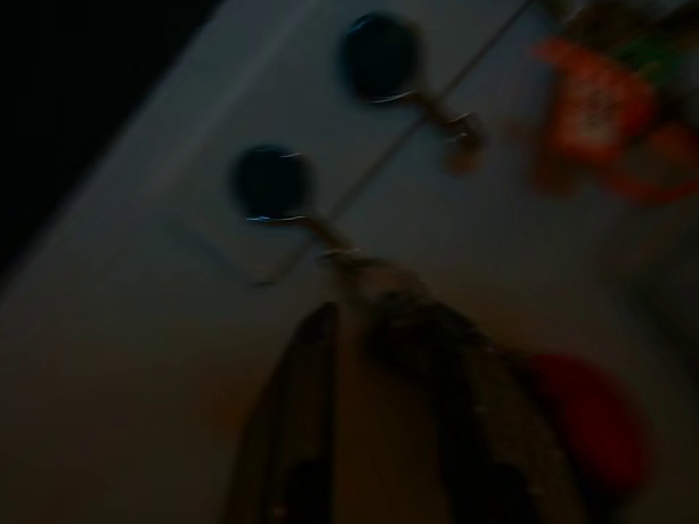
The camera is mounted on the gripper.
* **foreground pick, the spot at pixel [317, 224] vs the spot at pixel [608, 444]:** the spot at pixel [608, 444]
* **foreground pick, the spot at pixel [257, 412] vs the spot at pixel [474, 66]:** the spot at pixel [257, 412]
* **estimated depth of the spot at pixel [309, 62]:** 114 mm
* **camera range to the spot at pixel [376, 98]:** 116 mm
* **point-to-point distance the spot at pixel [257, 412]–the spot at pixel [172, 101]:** 79 mm
